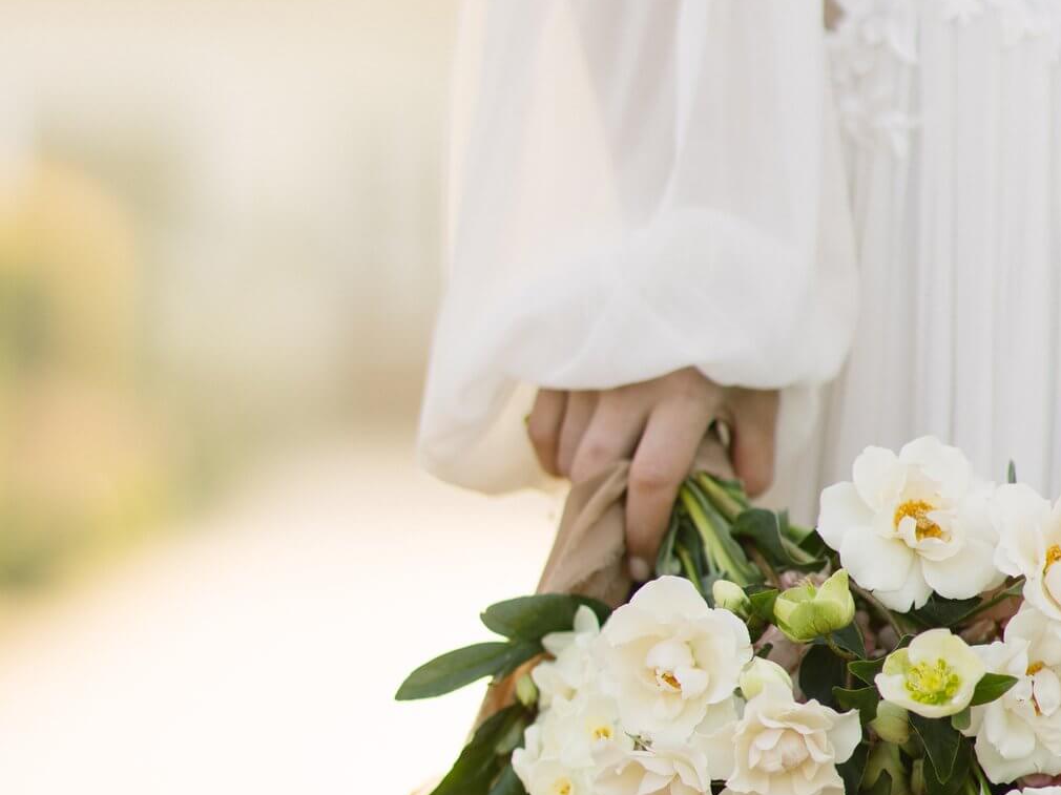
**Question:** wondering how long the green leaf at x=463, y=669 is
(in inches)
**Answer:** About 2.3 in.

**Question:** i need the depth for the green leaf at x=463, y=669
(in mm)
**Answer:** Around 1140 mm.

